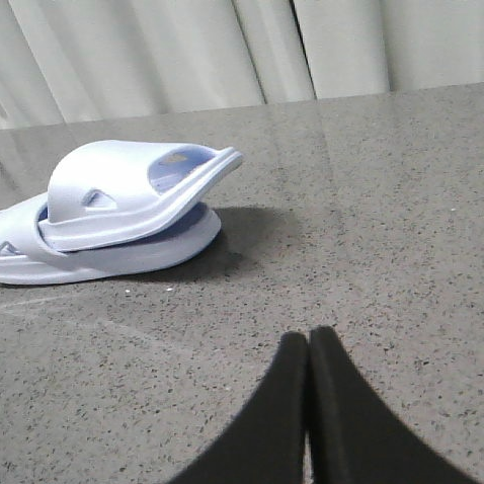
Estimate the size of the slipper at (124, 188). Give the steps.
Real size ≈ 13.7 cm
Endpoints: (48, 203), (235, 168)
Size in pixels = √((235 - 48)² + (203 - 168)²) = 190 px
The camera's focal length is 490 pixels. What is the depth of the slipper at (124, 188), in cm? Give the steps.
Depth = focal length · real size / size in pixels = 490 · 13.7 / 190 = 35.3 cm
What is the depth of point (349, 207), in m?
0.402
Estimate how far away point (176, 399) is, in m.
0.276
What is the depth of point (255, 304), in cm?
32.7
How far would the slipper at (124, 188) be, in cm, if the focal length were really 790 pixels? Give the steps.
Depth = focal length · real size / size in pixels = 790 · 13.7 / 190 = 57.0 cm
